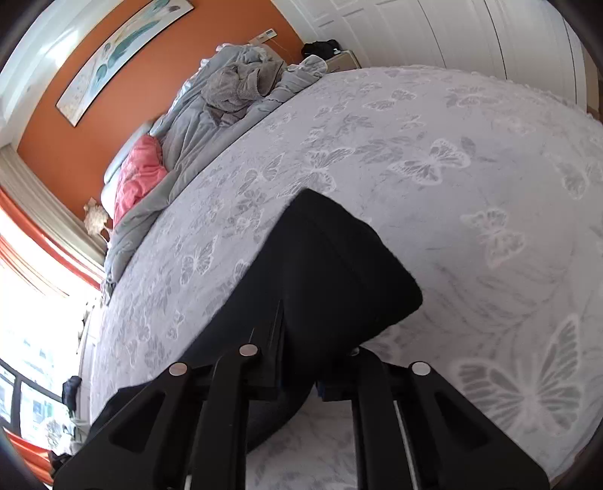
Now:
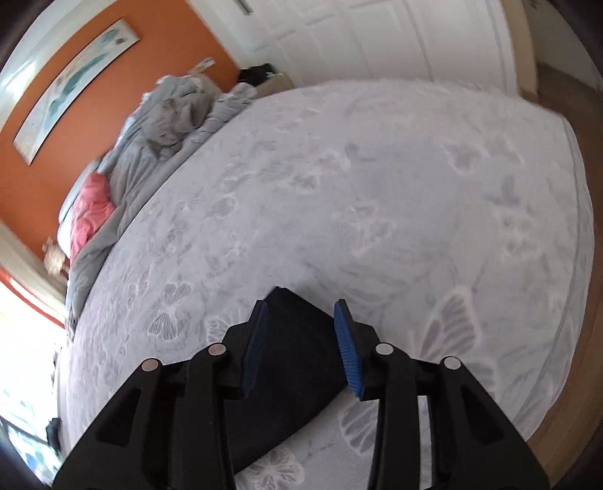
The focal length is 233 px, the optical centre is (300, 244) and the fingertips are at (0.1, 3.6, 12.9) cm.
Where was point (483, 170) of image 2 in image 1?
[587, 198]
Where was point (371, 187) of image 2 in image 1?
[498, 192]
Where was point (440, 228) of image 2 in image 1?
[561, 252]
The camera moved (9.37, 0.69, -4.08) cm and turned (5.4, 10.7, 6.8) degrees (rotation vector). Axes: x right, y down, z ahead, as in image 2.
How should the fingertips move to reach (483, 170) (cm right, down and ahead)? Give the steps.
Match in image 1: (587, 198)
Lens distortion: too large to triangulate
Depth by eye ≈ 20.5 cm
Right of the camera ≈ 22.1 cm
Down from the camera ≈ -9.0 cm
From the fingertips = (right, down, depth) - fingertips = (22.1, -9.0, 20.5) - (0.1, 3.6, 12.9) = (22.0, -12.6, 7.6) cm
Between the fingers? no
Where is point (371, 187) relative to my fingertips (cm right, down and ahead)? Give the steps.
Match in image 1: (498, 192)
Lens distortion: too large to triangulate
Depth by eye ≈ 27.9 cm
Right of the camera ≈ 9.0 cm
Down from the camera ≈ -7.2 cm
From the fingertips = (right, down, depth) - fingertips = (9.0, -7.2, 27.9) - (0.1, 3.6, 12.9) = (8.9, -10.8, 15.0) cm
Between the fingers? no
